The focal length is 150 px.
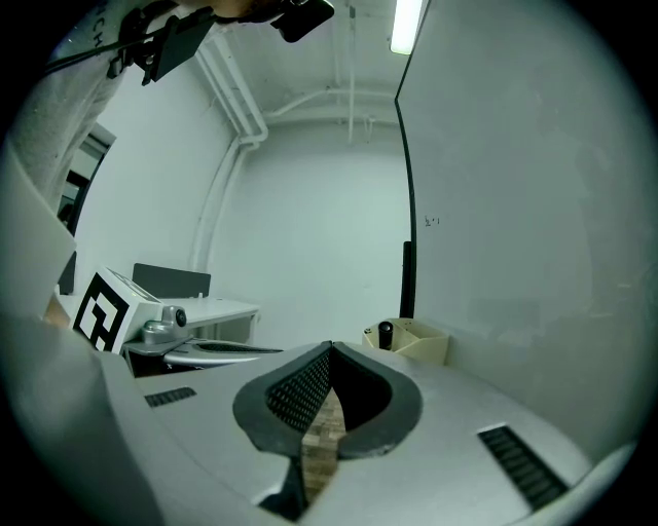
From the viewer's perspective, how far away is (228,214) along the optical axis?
73.06 inches

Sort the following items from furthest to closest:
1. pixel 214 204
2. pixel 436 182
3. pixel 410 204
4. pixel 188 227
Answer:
1. pixel 214 204
2. pixel 188 227
3. pixel 410 204
4. pixel 436 182

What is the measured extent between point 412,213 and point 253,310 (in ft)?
5.528

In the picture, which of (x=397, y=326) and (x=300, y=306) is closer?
(x=397, y=326)

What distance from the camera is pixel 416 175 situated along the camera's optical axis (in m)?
0.313

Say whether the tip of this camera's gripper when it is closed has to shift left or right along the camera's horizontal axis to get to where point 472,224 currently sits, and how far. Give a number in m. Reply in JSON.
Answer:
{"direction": "right", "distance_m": 0.196}

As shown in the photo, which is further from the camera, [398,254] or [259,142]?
[259,142]

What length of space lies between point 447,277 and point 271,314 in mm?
1762

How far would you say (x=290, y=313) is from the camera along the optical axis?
163.1cm

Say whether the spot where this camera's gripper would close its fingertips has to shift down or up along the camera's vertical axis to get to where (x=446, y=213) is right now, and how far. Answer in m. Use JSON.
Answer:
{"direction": "up", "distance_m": 0.133}

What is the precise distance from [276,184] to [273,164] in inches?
14.09

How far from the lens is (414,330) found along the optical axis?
26.7 cm

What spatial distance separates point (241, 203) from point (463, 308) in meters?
2.334

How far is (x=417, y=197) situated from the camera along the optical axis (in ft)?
1.018

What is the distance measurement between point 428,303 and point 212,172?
7.849 feet

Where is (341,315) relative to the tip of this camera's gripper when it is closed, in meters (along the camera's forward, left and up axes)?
(1.466, -0.139, -0.517)

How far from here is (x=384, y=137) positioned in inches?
71.74

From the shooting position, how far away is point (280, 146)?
195.2 cm

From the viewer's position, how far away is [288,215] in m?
1.776

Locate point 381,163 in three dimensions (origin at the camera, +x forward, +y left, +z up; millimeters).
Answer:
(1765, -682, 1267)

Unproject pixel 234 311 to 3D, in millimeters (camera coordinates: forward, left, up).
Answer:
(1232, 843, -450)

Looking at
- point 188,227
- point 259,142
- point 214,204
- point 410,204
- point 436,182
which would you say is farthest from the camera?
point 259,142

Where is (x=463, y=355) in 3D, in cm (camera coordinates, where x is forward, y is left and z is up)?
(14.4, -17.1, -12.1)

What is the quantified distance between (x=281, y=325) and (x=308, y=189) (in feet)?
5.354

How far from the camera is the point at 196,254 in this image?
4.747 ft

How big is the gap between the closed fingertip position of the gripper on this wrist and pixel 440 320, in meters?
0.212
